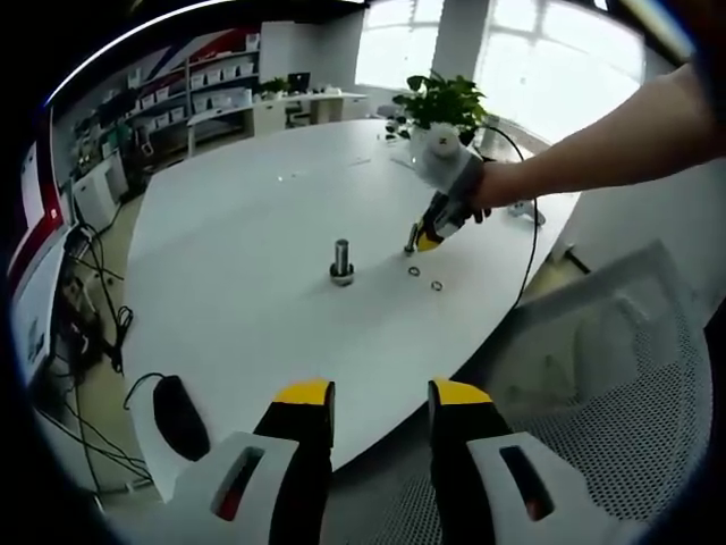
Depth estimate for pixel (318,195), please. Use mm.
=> 519 millimetres
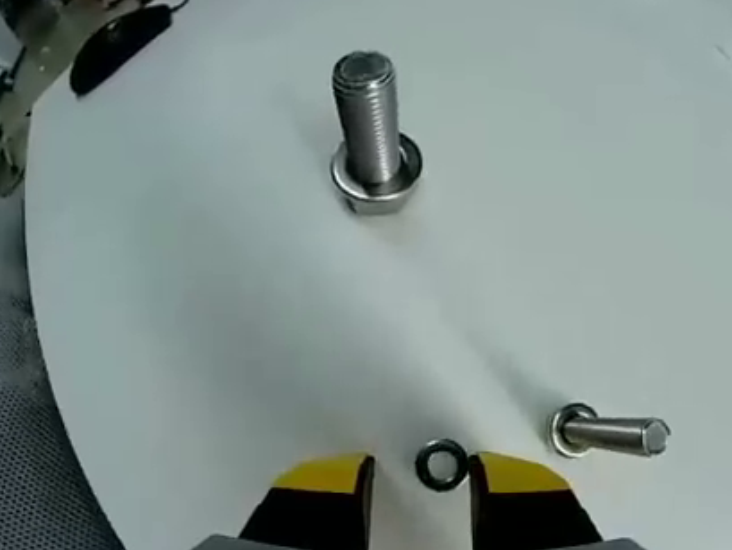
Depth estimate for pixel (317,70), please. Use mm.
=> 196 millimetres
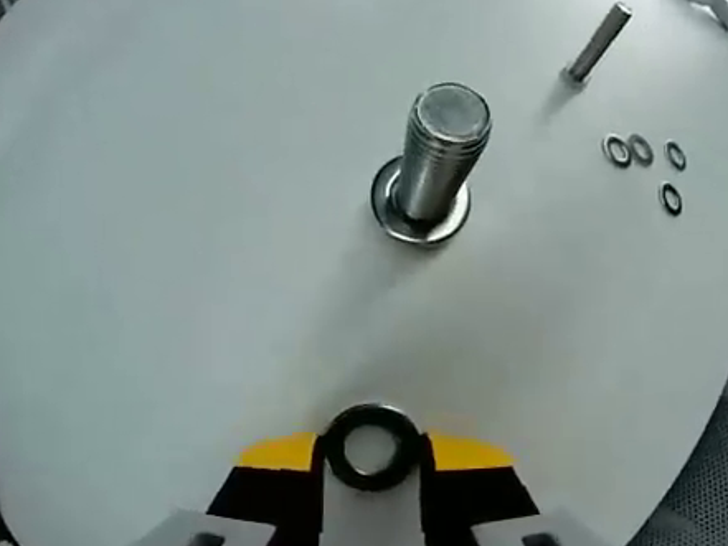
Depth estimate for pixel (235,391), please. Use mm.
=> 126 millimetres
